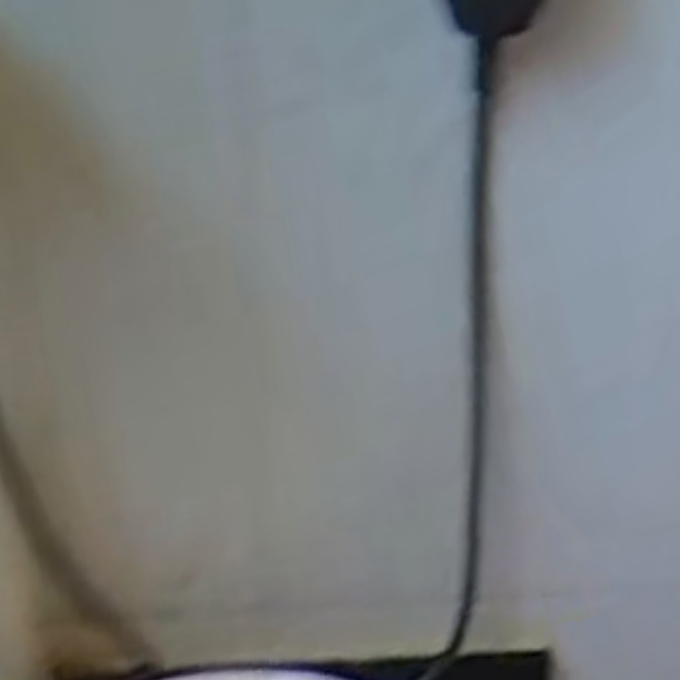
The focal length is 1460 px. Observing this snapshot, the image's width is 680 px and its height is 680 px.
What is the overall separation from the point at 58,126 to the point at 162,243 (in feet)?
0.217

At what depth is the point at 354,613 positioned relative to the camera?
69.3 centimetres

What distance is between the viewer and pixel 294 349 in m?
0.651

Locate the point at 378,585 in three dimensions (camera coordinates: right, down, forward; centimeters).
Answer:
(1.8, 11.7, 69.2)

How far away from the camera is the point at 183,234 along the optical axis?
2.094 ft

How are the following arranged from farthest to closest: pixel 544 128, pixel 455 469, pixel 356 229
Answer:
1. pixel 455 469
2. pixel 356 229
3. pixel 544 128

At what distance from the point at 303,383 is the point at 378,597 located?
11.3 cm

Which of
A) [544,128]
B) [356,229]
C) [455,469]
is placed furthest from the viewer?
[455,469]

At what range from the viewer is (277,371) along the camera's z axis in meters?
0.655

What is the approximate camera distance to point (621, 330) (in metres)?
0.608

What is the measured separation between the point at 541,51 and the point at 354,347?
17.1 cm

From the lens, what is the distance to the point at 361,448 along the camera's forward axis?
688 mm

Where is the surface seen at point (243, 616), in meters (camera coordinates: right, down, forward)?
(-0.046, 0.130, 0.685)

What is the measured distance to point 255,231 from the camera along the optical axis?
60.6 cm

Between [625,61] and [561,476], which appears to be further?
[561,476]

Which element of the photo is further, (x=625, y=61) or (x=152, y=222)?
(x=152, y=222)

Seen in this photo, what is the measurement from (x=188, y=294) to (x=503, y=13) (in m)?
0.202

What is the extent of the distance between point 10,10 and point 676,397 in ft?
1.100

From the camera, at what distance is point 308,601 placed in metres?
0.691

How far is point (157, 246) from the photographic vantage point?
650 millimetres

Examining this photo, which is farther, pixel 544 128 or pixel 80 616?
pixel 80 616

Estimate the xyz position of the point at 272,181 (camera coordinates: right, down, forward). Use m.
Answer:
(-0.026, -0.063, 0.595)

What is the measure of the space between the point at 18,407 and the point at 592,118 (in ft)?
0.914
